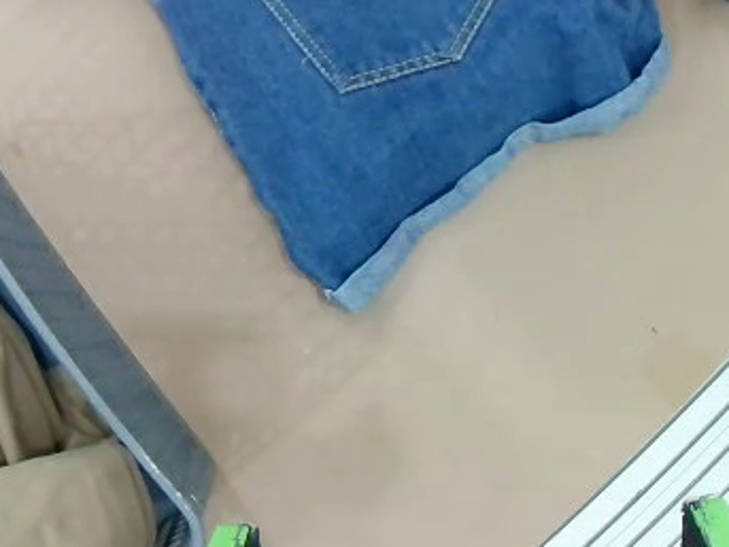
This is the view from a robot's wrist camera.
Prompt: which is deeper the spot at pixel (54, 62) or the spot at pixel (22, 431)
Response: The spot at pixel (54, 62).

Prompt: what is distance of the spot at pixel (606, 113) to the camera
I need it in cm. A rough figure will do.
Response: About 44cm.

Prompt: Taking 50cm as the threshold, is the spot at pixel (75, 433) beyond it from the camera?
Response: No.

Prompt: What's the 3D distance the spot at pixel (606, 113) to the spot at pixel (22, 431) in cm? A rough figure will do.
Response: About 38cm.

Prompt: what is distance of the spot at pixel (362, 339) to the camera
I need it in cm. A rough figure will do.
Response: About 46cm.

